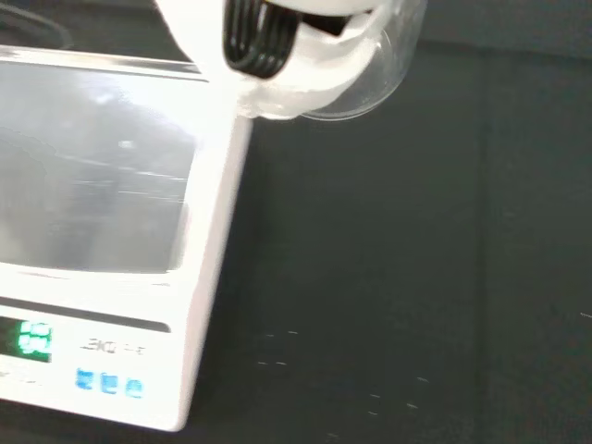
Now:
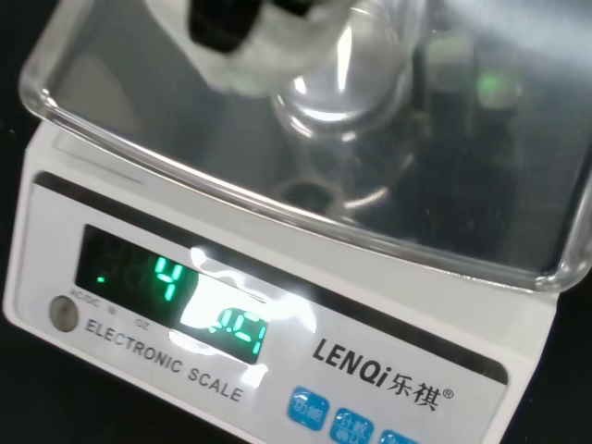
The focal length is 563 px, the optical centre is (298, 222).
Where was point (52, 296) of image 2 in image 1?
out of view
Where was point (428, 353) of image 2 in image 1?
[136, 329]
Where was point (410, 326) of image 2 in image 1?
[125, 317]
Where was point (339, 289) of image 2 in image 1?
[87, 308]
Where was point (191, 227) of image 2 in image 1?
[2, 294]
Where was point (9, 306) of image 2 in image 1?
out of view
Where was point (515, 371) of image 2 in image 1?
[176, 325]
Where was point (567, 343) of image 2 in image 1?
[236, 314]
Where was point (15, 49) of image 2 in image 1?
out of view
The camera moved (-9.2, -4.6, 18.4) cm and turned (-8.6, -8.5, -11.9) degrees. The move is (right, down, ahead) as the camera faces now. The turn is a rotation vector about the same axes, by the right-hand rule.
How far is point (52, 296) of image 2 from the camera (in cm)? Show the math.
Match in image 1: out of view, so can't triangulate
Estimated depth: about 22.1 cm
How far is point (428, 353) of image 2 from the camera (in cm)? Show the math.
Match in image 1: (136, 329)
Lens distortion: small
Without the rotation = (136, 329) rotated by (8.6, 8.5, 11.9) degrees = (215, 216)
Parallax in x = 215 - 428 = -213 px
Pixels from centre = 215 - 298 = -83 px
Depth = (focal length * move right - pixels from centre * move ahead) / parallax = (563 * (-9.2) - (-83) * 18.4) / (-213) = (-5179.6 - (-1527.2)) / (-213) = -3652.4 / (-213) = 17.1 cm
